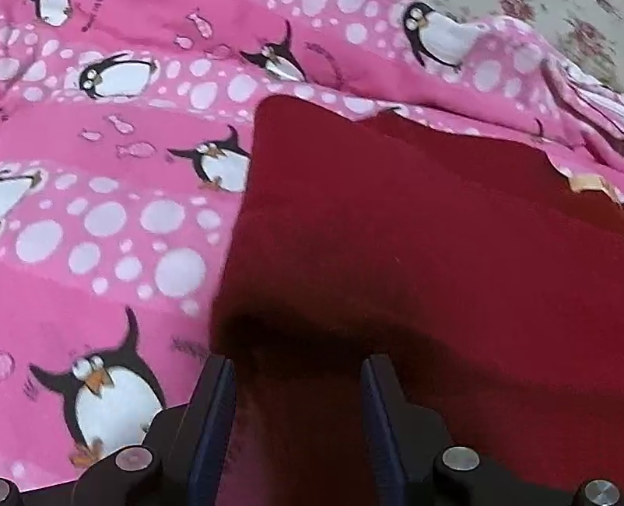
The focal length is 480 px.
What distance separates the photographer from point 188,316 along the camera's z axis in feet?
0.56

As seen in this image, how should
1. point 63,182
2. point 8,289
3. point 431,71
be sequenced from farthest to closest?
point 431,71 > point 63,182 > point 8,289

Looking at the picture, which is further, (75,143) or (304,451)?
(75,143)

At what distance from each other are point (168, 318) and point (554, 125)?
29.6cm

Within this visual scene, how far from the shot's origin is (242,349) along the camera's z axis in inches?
5.85

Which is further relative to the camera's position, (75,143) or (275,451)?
(75,143)

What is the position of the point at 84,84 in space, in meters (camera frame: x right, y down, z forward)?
(-0.156, -0.116, 0.288)

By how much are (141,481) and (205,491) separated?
0.040 ft

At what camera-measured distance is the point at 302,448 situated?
13.2 centimetres

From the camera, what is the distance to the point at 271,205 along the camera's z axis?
178mm

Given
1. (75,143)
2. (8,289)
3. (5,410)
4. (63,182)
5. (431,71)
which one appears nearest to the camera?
(5,410)

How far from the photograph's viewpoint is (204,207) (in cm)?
21.3

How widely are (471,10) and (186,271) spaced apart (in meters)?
0.28

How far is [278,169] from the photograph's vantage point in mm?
195

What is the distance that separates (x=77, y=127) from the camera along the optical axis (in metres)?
0.24

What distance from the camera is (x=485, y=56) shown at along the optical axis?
0.936 feet

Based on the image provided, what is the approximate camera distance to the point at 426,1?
304 mm

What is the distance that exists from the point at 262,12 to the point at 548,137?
8.78 inches

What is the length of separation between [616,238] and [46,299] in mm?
289

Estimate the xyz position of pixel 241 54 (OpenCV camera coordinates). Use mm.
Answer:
(-49, -141, 316)

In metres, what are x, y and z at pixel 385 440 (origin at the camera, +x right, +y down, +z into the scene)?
(0.014, 0.035, 0.084)

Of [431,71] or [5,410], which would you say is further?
[431,71]

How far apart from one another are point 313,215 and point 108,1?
25.8 centimetres
